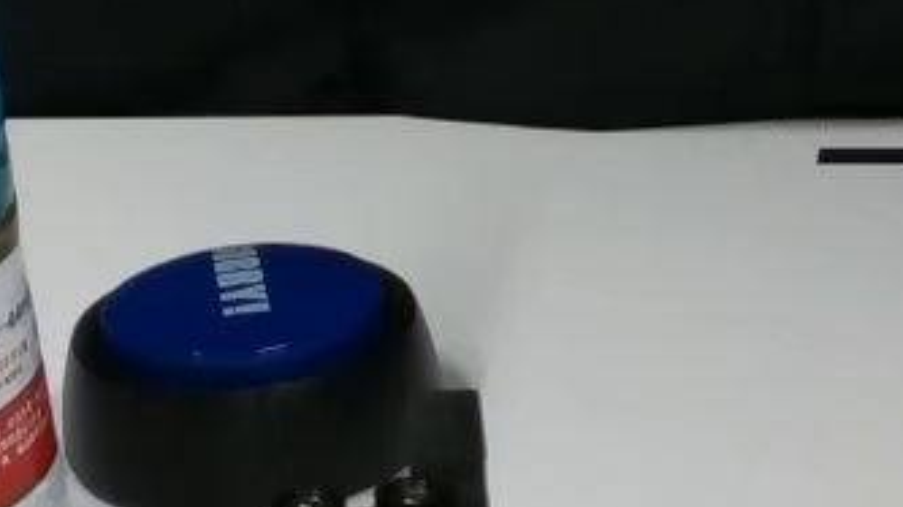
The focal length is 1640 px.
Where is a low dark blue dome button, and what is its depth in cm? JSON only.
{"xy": [245, 375], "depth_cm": 34.1}
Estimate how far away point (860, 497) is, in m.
0.335
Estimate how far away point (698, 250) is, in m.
0.469
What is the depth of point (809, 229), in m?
0.478
